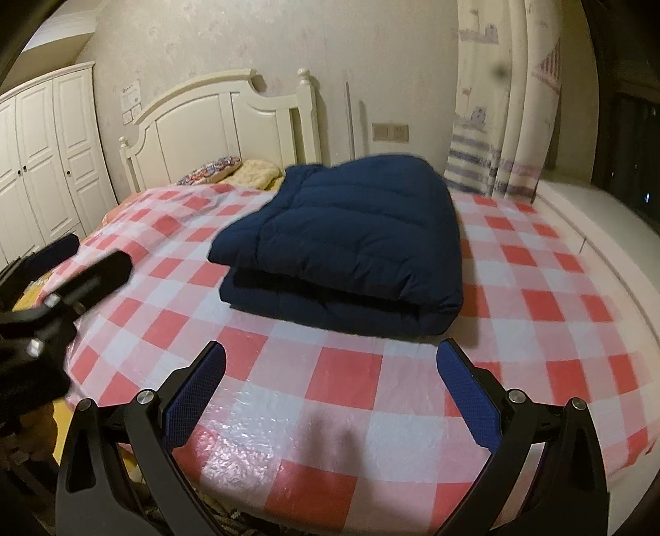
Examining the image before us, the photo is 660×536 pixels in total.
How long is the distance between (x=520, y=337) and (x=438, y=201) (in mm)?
178

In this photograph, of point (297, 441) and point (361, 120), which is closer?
point (297, 441)

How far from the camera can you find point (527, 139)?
0.369 meters

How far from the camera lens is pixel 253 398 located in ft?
0.631

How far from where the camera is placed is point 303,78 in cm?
89.5

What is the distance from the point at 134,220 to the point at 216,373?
0.555m

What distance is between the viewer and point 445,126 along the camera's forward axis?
0.942 metres

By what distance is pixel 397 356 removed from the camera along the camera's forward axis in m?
0.215

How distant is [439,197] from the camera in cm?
28.0

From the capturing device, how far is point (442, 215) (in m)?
0.251

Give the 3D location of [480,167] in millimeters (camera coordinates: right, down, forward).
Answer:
(517, -368, 722)

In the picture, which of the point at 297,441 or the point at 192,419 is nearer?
the point at 192,419

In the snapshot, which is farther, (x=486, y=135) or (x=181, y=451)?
(x=486, y=135)

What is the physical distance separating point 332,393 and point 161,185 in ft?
6.078

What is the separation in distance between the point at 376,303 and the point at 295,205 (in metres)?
0.134

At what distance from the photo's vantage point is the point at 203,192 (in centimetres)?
57.6

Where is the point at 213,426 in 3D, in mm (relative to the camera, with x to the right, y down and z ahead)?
(-99, 129, 169)

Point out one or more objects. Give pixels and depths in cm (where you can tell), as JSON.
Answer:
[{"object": "curtain", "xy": [502, 123]}, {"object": "white headboard", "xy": [222, 120], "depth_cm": 108.3}, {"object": "white wardrobe", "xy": [44, 157]}]
